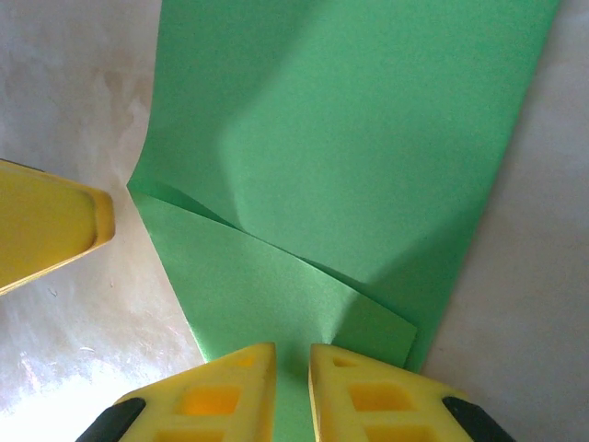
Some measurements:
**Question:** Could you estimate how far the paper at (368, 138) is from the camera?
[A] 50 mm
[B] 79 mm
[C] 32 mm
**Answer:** [B]

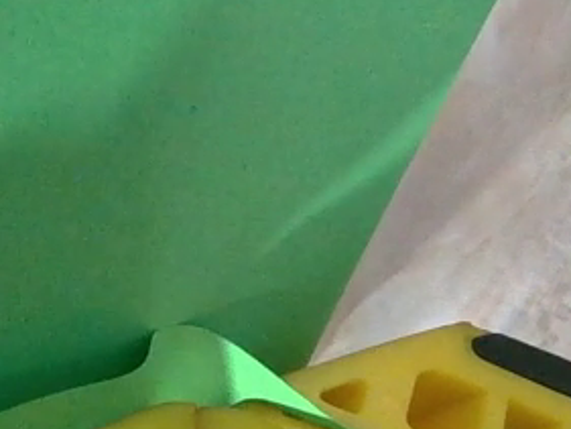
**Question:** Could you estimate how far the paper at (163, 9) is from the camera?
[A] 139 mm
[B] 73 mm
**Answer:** [B]

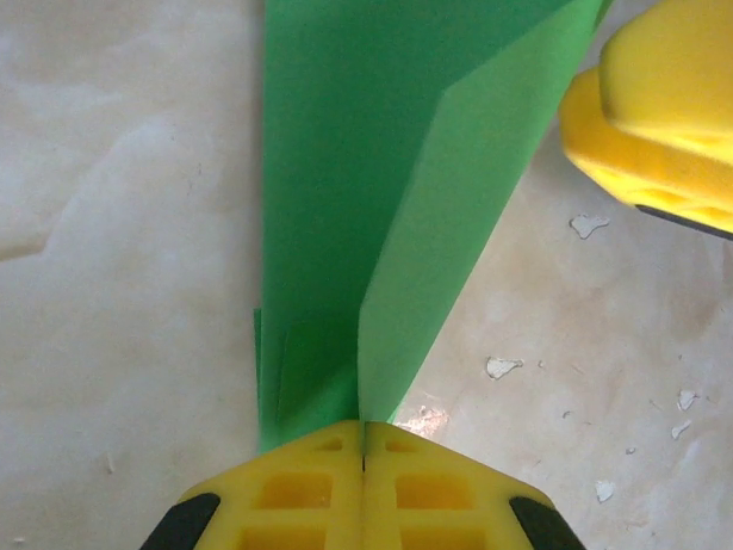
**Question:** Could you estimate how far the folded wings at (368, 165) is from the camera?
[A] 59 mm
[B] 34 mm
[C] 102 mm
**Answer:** [C]

